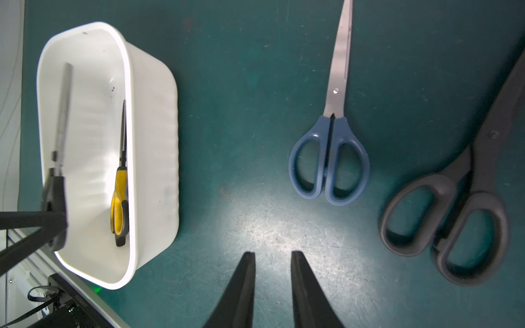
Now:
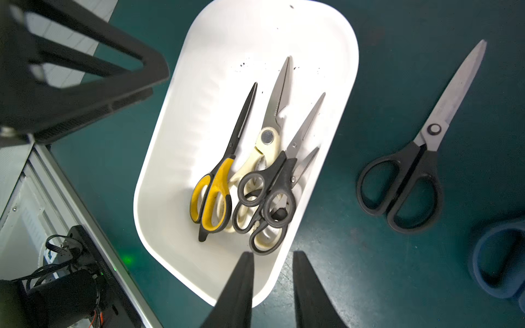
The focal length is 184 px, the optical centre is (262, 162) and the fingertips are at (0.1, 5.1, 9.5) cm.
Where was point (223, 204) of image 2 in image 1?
[121, 209]
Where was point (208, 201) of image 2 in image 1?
[116, 211]
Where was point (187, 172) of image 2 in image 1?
[102, 194]
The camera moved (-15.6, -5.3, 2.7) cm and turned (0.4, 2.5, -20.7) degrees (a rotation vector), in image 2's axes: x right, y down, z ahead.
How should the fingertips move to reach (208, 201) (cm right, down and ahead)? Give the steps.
Same point in image 1: (116, 211)
Lens distortion: small
Corrected for the turn = (116, 211) rotated by (-0.4, -2.5, 20.7) degrees = (94, 156)
Parallax in x = 94 - 208 = -114 px
Pixels from centre = 94 - 262 = -168 px
Depth = (focal length × move right - pixels from centre × move ahead) / parallax = (184 × (-15.6) - (-168) × 2.7) / (-114) = (-2870.4 - (-453.6)) / (-114) = -2416.8 / (-114) = 21.2 cm
Right of the camera ≈ -6.2 cm
Down from the camera ≈ 4.1 cm
From the fingertips = (right, down, depth) - fingertips = (-6.2, 4.1, 21.2) - (0.1, 5.1, 9.5) = (-6.3, -1.0, 11.7) cm
Between the fingers? no
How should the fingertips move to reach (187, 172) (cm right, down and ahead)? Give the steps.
Same point in image 1: (102, 194)
Lens distortion: small
Corrected for the turn = (102, 194) rotated by (-0.4, -2.5, 20.7) degrees = (86, 134)
Parallax in x = 86 - 187 = -101 px
Pixels from centre = 86 - 262 = -176 px
Depth = (focal length × move right - pixels from centre × move ahead) / parallax = (184 × (-15.6) - (-176) × 2.7) / (-101) = (-2870.4 - (-475.2)) / (-101) = -2395.2 / (-101) = 23.7 cm
Right of the camera ≈ -9.8 cm
Down from the camera ≈ 1.1 cm
From the fingertips = (right, down, depth) - fingertips = (-9.8, 1.1, 23.7) - (0.1, 5.1, 9.5) = (-9.9, -4.0, 14.2) cm
Between the fingers? no
